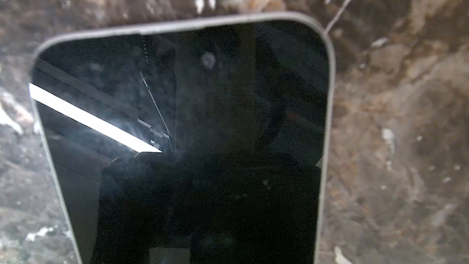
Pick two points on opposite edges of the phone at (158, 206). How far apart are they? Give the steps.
Actual span ≈ 7.7 cm
Endpoints: (65, 208), (320, 205)
Span in the image = √((320 - 65)² + (208 - 205)²) = 255 px
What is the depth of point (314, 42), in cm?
6.7
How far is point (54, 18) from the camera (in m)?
0.065
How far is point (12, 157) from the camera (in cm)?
7.7
